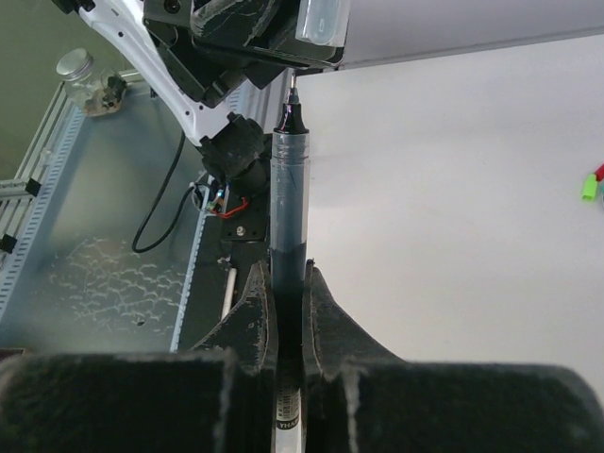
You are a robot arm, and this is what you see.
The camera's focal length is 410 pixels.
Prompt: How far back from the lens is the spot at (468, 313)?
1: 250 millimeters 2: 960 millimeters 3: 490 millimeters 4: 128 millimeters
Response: 3

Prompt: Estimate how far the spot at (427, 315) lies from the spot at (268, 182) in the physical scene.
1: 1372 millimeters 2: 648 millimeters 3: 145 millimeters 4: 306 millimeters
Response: 4

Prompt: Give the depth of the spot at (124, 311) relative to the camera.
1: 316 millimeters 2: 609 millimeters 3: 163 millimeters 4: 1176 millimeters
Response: 2

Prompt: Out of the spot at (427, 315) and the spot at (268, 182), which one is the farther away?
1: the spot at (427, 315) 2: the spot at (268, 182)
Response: 2

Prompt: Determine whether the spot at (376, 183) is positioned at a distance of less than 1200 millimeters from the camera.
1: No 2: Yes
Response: 2

